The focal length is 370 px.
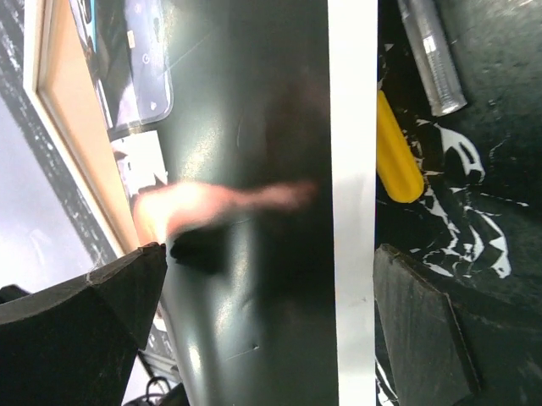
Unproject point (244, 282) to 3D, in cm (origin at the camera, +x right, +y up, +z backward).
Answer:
(-1.0, -3.2, -14.6)

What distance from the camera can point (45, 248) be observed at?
84.5 centimetres

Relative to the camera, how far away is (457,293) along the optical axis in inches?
3.44

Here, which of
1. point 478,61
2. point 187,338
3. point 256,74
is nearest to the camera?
point 256,74

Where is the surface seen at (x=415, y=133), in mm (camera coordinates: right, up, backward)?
(71, 34, -178)

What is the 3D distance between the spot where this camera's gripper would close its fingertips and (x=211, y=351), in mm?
53

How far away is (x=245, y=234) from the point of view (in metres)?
0.140

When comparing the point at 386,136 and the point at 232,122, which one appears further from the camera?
the point at 386,136

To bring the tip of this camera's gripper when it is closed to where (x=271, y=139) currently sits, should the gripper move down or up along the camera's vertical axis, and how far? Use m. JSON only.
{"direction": "up", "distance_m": 0.041}

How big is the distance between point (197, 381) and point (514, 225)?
6.40 inches

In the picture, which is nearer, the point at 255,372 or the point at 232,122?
the point at 232,122

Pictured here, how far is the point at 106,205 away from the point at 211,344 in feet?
1.611

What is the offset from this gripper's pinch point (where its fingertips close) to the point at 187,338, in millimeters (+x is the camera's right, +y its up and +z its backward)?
(-36, -42, -16)

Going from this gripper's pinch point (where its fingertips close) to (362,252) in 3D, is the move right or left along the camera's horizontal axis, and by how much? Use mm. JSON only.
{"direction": "right", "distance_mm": 35}

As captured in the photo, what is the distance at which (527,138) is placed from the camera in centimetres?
14.3

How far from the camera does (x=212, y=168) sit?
13.8 centimetres

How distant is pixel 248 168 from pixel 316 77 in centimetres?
3.9

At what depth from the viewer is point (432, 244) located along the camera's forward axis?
0.195 meters

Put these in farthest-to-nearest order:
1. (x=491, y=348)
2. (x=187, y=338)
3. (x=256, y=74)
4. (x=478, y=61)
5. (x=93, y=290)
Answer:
(x=187, y=338) → (x=478, y=61) → (x=256, y=74) → (x=93, y=290) → (x=491, y=348)

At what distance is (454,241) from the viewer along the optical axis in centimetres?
18.4

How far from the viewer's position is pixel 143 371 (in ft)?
2.970

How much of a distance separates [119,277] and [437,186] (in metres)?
0.149

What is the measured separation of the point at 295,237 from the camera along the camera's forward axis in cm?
13.6

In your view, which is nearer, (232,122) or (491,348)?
(491,348)

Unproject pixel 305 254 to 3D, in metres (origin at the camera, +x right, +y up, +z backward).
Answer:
(0.013, -0.019, -0.137)

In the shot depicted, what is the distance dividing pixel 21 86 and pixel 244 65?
0.747 meters
